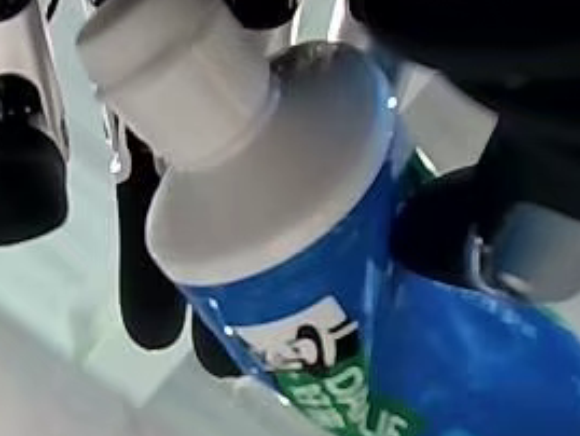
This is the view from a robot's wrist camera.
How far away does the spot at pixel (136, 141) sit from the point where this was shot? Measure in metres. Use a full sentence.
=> The camera depth at the spot at pixel (136, 141) is 0.139 metres.
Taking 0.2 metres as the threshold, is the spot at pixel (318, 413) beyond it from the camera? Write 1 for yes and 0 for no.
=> 0
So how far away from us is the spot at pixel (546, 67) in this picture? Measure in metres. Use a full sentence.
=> Seen from the camera, the spot at pixel (546, 67) lies at a depth of 0.066 metres.
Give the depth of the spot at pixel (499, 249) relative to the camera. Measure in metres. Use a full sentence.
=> From the lens, the spot at pixel (499, 249) is about 0.100 metres away.
